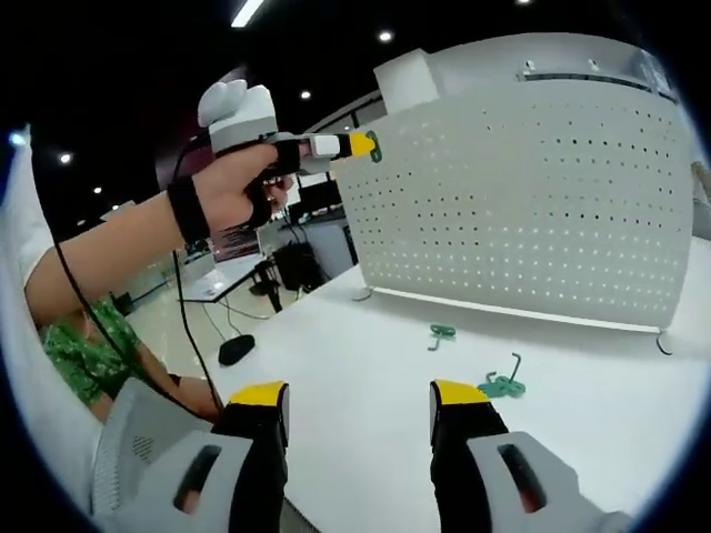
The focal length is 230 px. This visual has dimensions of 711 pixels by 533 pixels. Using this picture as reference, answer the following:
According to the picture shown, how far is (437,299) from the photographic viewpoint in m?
0.469

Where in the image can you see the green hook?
(373, 146)

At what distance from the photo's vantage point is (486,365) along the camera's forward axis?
274 mm

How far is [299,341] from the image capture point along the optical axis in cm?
45.6

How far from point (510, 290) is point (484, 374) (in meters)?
0.159

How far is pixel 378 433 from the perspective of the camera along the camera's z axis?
0.230 meters

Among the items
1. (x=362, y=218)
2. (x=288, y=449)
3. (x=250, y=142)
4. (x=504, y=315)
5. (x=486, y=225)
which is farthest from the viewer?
(x=362, y=218)

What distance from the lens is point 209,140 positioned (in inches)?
6.55

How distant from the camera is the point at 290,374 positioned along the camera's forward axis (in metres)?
0.365

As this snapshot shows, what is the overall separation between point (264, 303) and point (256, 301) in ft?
0.787

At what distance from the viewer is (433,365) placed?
310mm

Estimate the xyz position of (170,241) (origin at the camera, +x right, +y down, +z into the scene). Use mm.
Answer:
(-158, -28, 148)

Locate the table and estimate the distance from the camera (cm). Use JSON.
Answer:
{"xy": [367, 366], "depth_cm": 34.5}

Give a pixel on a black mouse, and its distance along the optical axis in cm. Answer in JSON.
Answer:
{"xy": [237, 351], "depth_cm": 43.7}

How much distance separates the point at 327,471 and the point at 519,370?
271mm

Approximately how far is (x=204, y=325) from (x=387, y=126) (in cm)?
312.8

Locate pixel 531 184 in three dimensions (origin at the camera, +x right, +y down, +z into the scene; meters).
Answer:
(0.241, -0.126, 0.246)

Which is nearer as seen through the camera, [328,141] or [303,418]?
[328,141]

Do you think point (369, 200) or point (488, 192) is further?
point (369, 200)

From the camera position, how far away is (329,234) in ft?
8.005
